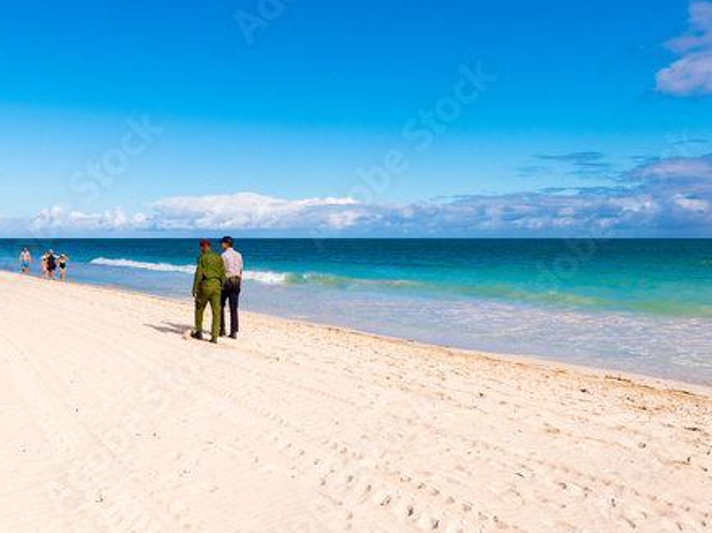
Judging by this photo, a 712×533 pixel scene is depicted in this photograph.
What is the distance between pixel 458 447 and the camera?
8.19m

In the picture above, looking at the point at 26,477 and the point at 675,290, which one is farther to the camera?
the point at 675,290

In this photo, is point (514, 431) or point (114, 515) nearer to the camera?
point (114, 515)

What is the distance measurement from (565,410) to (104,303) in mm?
16867

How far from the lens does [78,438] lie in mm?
7456

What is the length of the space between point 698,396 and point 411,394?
5490 millimetres

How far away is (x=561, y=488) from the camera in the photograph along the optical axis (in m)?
7.14

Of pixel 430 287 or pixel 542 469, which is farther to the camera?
pixel 430 287

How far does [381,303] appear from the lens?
29011 millimetres

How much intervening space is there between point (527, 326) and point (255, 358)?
462 inches

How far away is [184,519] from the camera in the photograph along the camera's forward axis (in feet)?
18.5

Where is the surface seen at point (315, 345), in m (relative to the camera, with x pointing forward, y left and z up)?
(15.61, 1.07, -1.78)

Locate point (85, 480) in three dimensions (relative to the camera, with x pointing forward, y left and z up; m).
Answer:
(6.25, 2.62, -2.06)

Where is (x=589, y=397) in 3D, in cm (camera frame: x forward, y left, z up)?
(1194, -350, -203)

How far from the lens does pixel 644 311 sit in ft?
88.7

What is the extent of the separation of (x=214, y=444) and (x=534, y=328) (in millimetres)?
16070

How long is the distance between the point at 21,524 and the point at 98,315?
1462 centimetres

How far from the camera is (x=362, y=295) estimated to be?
32274mm

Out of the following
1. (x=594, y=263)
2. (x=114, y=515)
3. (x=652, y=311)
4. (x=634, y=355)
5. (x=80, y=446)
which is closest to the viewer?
(x=114, y=515)

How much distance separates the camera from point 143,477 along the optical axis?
6504 mm

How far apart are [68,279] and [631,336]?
32157 mm

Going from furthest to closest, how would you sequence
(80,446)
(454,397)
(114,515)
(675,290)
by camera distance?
(675,290), (454,397), (80,446), (114,515)

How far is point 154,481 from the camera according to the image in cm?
640
